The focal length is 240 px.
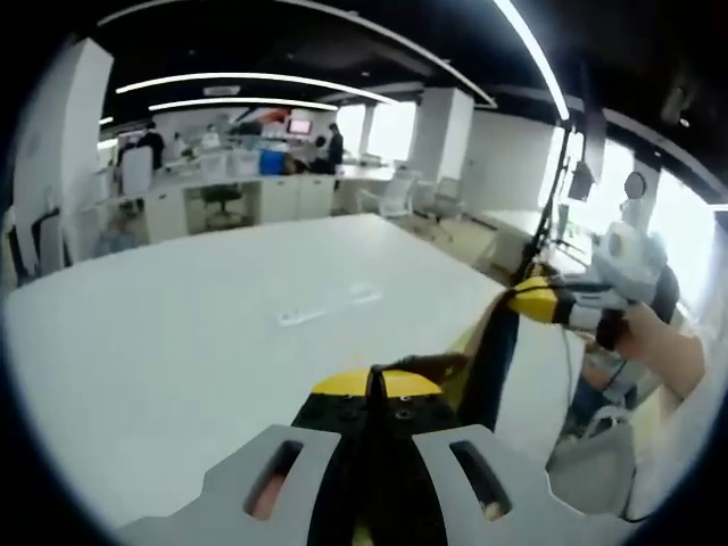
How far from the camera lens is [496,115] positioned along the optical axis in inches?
152.89

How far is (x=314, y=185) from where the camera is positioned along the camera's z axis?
2.322m

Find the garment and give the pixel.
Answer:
(484, 370)

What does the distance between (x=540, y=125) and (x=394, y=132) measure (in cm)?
386.5

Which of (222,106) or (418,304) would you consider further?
(222,106)

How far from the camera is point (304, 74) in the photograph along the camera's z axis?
12.470 feet

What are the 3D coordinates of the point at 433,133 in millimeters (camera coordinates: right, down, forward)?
(1087, -2399, 3798)

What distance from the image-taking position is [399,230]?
115.6 cm

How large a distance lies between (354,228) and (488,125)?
15.967 feet

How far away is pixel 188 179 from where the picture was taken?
1686 millimetres

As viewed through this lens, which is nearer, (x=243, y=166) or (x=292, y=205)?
(x=243, y=166)

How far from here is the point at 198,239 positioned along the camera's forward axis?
0.746 meters

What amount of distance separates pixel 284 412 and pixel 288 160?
234.9 cm

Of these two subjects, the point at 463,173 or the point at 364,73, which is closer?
the point at 364,73

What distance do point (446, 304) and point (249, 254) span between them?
2.089 ft

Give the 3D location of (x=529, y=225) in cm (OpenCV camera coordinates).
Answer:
(166.7, -43.7, 217.4)

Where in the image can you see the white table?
(171, 342)

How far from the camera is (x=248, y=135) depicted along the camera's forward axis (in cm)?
459.5

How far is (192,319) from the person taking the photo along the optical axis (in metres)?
0.426
